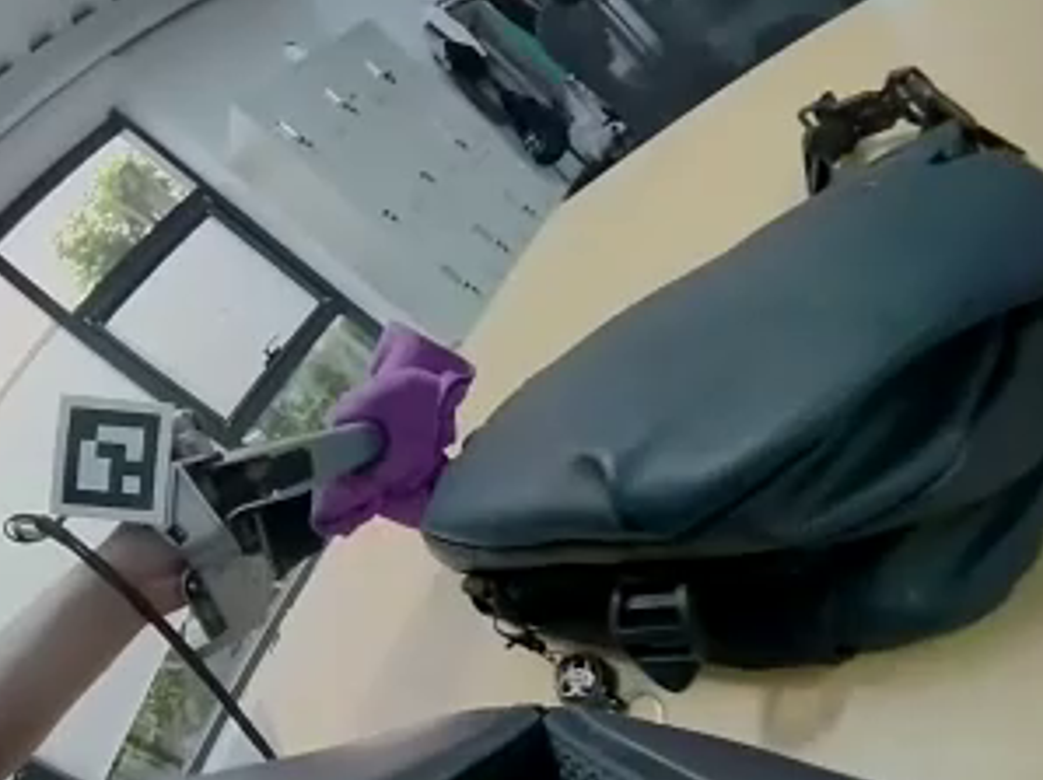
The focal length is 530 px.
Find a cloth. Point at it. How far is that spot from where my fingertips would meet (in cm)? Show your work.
Where the fingertips would meet: at (517, 712), depth ≈ 10.7 cm
Cloth: at (393, 424), depth ≈ 33.2 cm
Forward = object depth - fingertip depth = 33.2 - 10.7 = 22.5 cm
Right of the fingertips ≈ -9.4 cm
Down from the fingertips ≈ -7.8 cm
Straight-line distance = √(forward² + right² + down²) = √(22.5² + (-9.4)² + (-7.8)²) = 25.6 cm
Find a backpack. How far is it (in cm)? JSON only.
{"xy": [810, 438], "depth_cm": 10.7}
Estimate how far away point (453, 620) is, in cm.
35.4
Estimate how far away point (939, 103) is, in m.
0.22
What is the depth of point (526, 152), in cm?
286.8
